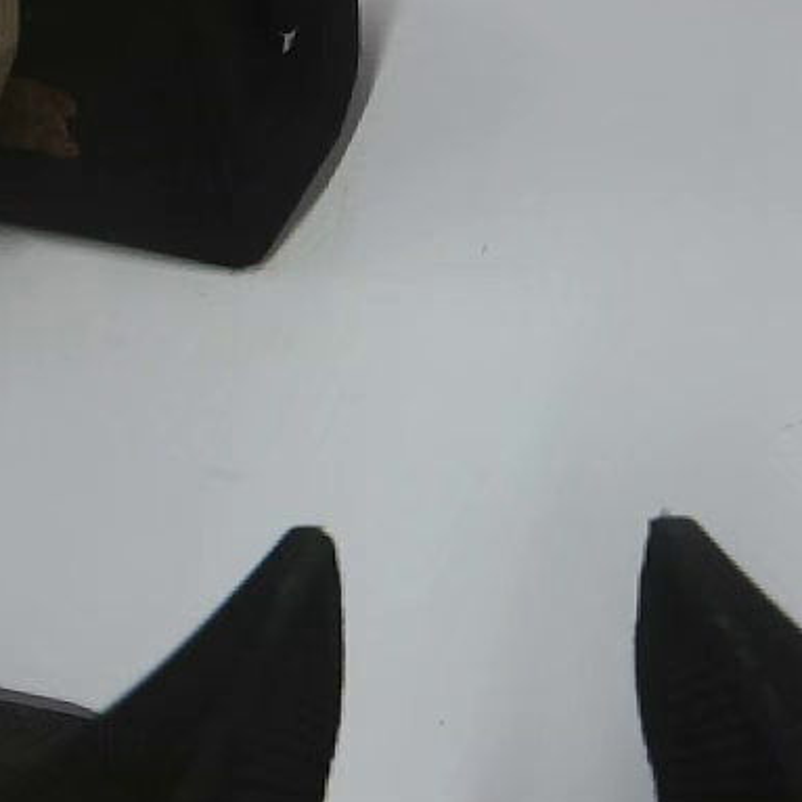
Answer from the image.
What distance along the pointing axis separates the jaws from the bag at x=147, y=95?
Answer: 285 millimetres.
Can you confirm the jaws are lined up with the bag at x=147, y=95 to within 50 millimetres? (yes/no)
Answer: No.
